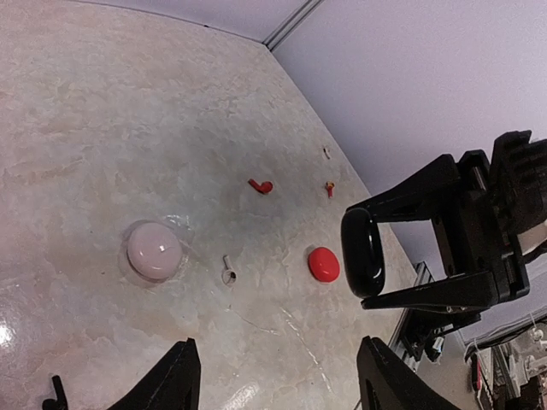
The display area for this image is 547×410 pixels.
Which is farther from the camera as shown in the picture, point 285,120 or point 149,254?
point 285,120

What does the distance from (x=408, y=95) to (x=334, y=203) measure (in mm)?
353

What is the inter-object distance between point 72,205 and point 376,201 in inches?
9.36

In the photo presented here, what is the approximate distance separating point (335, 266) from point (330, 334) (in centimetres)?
9.3

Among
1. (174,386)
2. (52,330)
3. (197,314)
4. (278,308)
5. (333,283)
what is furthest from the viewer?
(333,283)

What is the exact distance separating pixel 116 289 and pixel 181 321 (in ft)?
0.20

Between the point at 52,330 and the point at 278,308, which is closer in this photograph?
the point at 52,330

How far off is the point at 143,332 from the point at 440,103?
708mm

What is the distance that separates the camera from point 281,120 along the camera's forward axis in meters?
0.55

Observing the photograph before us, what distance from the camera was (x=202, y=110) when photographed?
16.00 inches

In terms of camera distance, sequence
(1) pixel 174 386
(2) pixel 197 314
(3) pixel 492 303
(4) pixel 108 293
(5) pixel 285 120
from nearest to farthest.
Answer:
(1) pixel 174 386, (3) pixel 492 303, (4) pixel 108 293, (2) pixel 197 314, (5) pixel 285 120

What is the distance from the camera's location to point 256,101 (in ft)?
1.73

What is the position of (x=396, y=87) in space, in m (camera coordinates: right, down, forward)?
(0.293, -0.284, 0.650)

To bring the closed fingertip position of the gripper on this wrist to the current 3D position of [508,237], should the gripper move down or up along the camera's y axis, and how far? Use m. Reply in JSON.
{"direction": "up", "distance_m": 0.031}

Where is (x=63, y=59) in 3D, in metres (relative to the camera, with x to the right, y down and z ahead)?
(-0.255, -0.177, 0.273)

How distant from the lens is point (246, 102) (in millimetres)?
504

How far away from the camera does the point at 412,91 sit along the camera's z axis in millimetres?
630

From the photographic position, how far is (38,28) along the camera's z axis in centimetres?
26.0

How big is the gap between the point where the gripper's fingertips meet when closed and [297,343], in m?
0.24

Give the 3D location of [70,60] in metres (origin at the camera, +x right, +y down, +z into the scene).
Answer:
(-0.249, -0.178, 0.281)

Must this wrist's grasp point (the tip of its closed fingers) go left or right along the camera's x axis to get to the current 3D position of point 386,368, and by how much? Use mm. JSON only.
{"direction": "right", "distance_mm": 30}

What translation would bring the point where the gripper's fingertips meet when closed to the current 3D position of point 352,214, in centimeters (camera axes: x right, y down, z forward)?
(4.4, -4.5, 7.6)

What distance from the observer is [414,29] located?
0.58m

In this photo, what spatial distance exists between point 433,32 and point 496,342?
802 millimetres

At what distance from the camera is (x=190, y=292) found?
0.26m

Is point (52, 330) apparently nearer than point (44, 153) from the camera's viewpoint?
Yes

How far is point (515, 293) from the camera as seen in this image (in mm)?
134
